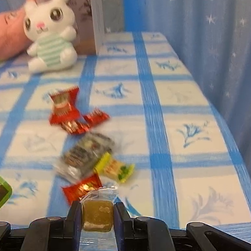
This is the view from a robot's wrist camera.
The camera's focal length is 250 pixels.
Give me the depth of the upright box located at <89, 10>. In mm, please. 504 millimeters
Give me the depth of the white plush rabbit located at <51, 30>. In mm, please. 473 millimeters
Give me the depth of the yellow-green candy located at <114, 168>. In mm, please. 302 millimeters
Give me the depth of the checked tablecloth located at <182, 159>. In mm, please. 317 millimeters
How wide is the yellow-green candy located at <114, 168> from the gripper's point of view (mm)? 26 millimeters
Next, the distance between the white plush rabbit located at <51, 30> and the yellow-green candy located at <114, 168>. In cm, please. 34.4 centimeters
